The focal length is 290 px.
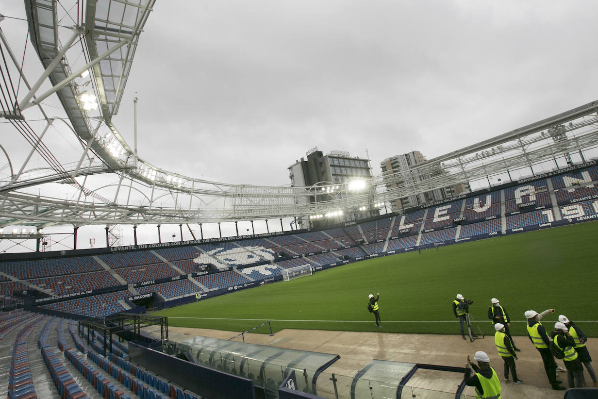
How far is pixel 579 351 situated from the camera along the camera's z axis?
212 inches

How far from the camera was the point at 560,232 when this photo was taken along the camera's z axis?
95.0ft

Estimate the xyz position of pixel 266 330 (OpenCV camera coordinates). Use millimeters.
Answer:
(-1625, 6612, 14684)

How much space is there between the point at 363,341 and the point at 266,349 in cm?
473

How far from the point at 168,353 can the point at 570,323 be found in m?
11.8

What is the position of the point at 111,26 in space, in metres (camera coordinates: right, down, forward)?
(-5.91, -5.47, 9.09)

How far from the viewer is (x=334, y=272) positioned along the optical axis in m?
41.4

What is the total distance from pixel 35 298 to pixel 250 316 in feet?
88.5

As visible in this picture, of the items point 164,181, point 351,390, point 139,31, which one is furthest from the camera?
point 164,181

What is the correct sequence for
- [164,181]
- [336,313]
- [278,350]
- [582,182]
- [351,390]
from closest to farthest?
[351,390] < [278,350] < [336,313] < [164,181] < [582,182]

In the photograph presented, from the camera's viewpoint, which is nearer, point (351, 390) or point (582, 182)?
point (351, 390)

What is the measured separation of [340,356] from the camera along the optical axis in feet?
31.9

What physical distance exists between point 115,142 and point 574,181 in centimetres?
5810

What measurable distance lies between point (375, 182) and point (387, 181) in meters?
2.50

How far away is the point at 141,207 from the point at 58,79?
75.1 feet

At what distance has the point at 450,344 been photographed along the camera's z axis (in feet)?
28.8

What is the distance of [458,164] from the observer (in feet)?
124

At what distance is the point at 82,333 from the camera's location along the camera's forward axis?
16885 mm

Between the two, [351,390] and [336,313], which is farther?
[336,313]

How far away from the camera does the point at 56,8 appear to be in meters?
8.28

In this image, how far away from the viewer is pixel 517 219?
40.8 metres

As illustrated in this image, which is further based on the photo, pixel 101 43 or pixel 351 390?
pixel 101 43

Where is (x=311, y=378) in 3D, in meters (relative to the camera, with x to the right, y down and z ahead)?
(0.27, 3.58, 5.79)
